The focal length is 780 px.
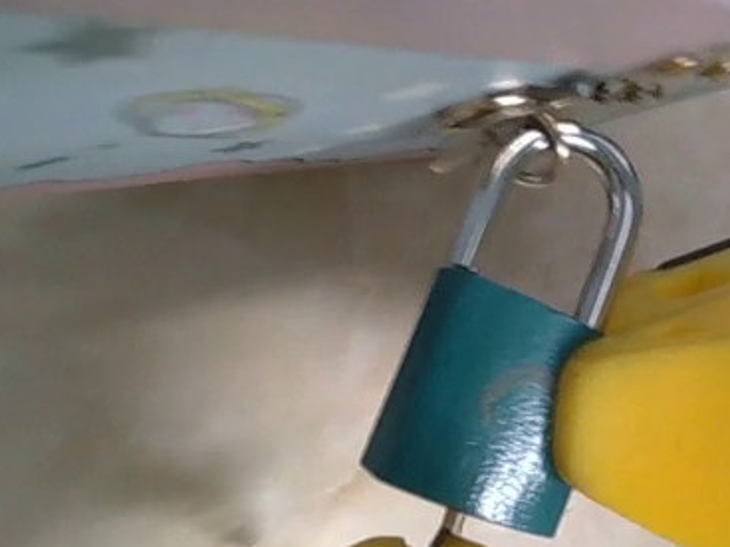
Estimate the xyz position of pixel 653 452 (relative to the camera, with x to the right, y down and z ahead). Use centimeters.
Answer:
(3.1, 1.9, 8.0)

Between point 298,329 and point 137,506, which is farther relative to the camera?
point 298,329

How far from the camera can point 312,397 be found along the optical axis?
0.137 metres

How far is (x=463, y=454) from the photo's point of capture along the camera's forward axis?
8.1 cm

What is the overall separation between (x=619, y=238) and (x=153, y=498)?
0.253 ft

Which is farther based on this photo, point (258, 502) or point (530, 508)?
point (258, 502)

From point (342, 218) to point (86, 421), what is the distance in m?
0.057

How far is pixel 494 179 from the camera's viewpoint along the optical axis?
89 millimetres

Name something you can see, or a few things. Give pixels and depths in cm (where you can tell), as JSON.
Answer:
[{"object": "small brassy hasp", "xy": [590, 88]}, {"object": "thin silvery shackle", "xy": [477, 228], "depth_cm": 8.8}]

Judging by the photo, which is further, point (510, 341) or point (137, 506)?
point (137, 506)

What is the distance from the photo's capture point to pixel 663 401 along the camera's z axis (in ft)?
0.261

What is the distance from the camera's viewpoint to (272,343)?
5.25 inches

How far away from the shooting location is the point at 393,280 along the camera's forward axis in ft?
0.497

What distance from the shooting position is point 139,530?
0.115m

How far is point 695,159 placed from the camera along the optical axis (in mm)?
232

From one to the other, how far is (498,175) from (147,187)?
60 mm

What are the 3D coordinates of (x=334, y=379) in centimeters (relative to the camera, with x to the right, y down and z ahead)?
(-0.5, 1.9, 14.0)

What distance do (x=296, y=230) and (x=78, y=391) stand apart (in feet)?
0.150
